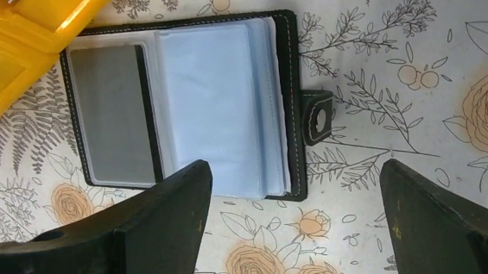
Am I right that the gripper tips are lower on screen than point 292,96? yes
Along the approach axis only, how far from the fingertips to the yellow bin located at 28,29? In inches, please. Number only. 3.0
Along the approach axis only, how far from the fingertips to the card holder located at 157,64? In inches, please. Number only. 3.1
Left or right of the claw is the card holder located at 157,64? left
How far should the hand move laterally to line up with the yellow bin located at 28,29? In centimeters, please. left: 13.6
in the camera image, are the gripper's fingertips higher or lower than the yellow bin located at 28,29 lower
